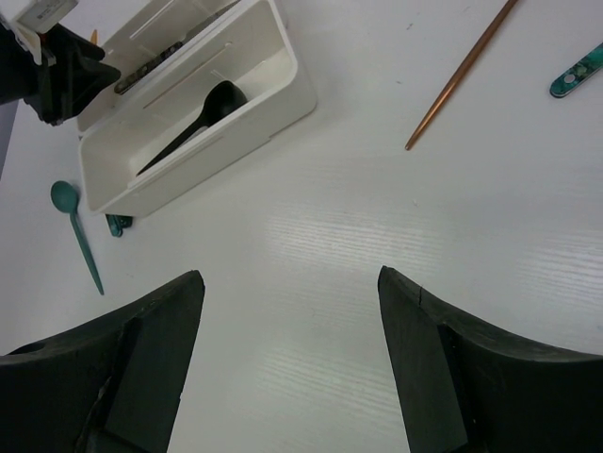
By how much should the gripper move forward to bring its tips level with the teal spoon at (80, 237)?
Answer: 8.6 inches from the fingertips.
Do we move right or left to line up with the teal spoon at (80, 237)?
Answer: Should be left.
